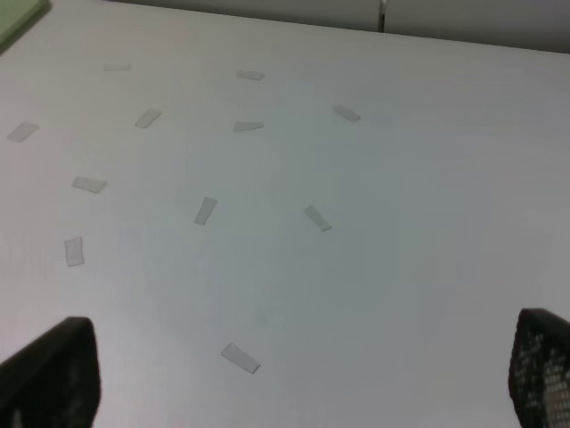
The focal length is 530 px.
The distance from the camera to the surface at (256, 185) comes out to 52.3 cm.
The range offset of the surface at (543, 134) beyond the surface at (394, 271) is 9.7 cm.
The range from the camera to the tray at (18, 13) is 73.4 cm.
